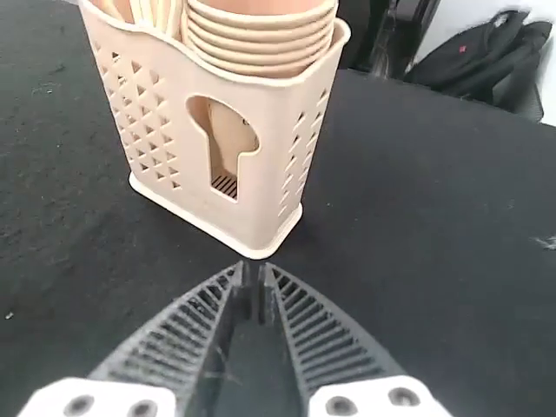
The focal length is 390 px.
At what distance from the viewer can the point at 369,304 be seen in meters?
0.274

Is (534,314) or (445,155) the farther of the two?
(445,155)

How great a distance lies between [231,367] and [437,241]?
0.589ft

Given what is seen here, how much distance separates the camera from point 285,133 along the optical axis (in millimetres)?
206

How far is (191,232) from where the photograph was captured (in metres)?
0.295

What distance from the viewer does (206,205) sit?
0.284 m

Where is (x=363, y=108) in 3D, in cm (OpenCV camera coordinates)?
(8.8, -9.2, 38.3)

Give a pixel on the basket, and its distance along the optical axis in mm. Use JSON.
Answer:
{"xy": [174, 148], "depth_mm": 254}

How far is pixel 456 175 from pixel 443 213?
1.74 inches

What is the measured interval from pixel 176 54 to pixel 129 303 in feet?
0.532

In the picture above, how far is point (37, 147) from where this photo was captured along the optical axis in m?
0.325

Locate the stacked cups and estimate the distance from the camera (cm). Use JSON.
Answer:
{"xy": [260, 36], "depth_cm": 18.0}

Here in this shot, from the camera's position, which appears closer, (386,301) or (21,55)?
(386,301)

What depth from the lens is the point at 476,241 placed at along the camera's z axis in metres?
0.308

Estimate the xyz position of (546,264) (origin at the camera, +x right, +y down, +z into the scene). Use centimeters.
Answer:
(20.8, 4.7, 30.0)

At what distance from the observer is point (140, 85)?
0.225 metres

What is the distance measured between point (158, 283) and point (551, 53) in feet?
3.625

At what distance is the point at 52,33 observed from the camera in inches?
16.35

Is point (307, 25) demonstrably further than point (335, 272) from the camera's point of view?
No
